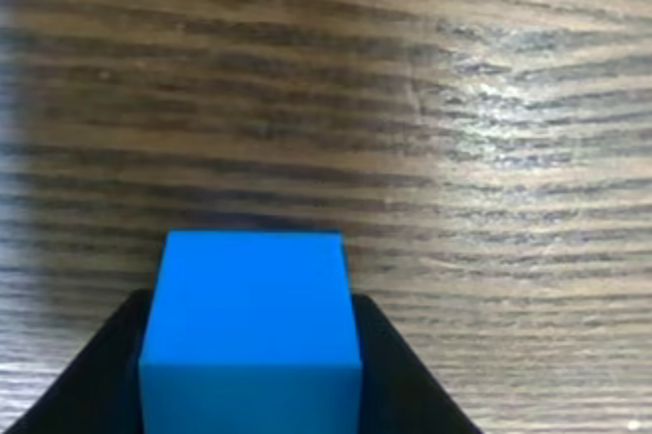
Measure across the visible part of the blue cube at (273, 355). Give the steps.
Physical span ~ 2.5 cm
Opposite edges: (143, 355), (358, 355)
Apparent span = 358 - 143 = 215 px
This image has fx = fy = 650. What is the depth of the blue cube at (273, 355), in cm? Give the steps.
Depth = focal length * physical span / apparent span = 650 * 2.5 / 215 = 7.6 cm
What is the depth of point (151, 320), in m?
0.079
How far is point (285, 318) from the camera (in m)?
0.080
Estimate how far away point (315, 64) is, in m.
0.085
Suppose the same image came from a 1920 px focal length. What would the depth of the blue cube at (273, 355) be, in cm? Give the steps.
Depth = focal length * physical span / apparent span = 1920 * 2.5 / 215 = 22.3 cm
